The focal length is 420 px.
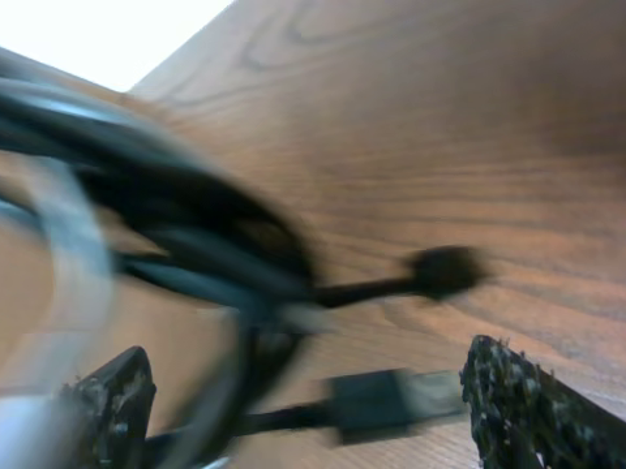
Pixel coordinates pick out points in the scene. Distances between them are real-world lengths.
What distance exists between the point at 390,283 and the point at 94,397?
0.646 ft

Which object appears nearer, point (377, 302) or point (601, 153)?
point (601, 153)

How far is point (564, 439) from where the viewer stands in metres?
0.063

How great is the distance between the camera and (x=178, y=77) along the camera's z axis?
0.617 metres

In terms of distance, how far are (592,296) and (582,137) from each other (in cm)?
7.0

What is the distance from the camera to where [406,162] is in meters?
0.261

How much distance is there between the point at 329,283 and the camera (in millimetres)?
290

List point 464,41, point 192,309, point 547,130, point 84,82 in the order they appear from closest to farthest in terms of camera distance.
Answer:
point 547,130 → point 464,41 → point 192,309 → point 84,82

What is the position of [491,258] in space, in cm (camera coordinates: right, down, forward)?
(8.6, 1.2, 20.9)

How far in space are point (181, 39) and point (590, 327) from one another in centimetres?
64.5

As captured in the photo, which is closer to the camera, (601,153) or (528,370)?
(528,370)

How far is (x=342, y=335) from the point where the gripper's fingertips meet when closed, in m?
0.181

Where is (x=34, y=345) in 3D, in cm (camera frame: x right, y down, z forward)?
(-53.5, 21.4, 78.7)

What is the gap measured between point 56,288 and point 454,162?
0.829 metres

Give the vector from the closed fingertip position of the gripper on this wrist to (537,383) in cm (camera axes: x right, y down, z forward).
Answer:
(4.2, -0.9, -2.3)

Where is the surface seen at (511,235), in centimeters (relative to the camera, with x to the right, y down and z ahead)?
(9.4, 0.0, 20.4)

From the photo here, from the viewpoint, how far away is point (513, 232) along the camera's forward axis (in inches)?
8.01

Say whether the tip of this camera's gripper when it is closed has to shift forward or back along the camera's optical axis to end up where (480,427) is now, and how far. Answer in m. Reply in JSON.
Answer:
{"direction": "back", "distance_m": 0.017}

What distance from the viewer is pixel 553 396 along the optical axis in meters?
0.068

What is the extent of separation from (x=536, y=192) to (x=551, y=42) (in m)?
0.075

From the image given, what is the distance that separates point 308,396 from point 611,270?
0.191 meters

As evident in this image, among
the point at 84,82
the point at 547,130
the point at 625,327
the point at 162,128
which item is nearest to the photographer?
the point at 625,327

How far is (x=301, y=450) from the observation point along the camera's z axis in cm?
27.9

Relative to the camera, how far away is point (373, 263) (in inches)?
10.41

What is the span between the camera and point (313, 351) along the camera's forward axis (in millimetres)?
289

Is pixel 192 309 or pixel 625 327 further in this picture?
pixel 192 309

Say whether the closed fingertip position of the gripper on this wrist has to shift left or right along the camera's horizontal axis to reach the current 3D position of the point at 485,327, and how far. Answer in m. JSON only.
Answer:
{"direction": "right", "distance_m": 0.086}
